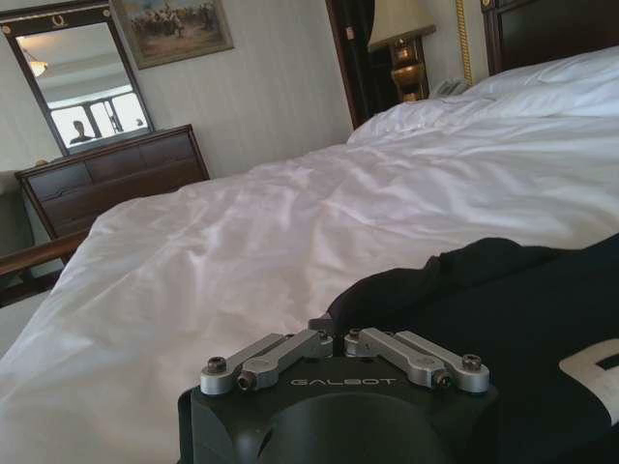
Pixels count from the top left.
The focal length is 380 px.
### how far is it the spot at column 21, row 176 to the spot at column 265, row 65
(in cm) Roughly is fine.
204 cm

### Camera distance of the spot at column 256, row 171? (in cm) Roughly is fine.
134 cm

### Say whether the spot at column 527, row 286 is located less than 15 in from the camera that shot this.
yep

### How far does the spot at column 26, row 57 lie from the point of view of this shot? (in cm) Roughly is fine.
263 cm

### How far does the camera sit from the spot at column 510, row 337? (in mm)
227 mm

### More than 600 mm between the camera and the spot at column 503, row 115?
yep

